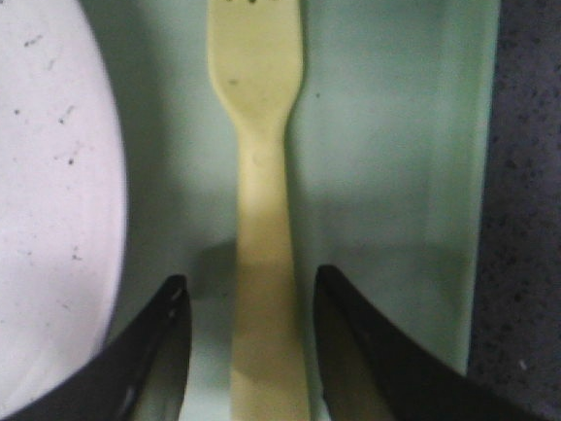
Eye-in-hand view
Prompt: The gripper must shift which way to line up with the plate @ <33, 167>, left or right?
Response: left

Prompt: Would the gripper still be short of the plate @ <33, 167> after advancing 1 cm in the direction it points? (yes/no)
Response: yes

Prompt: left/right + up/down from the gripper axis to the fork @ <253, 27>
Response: left: 0.2 cm, up: 6.3 cm

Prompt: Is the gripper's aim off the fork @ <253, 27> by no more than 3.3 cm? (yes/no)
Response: no

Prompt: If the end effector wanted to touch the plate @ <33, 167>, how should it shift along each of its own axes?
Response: left: 6.1 cm, up: 2.7 cm, forward: 2.4 cm

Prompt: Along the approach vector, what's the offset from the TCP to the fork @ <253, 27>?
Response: 3.1 cm

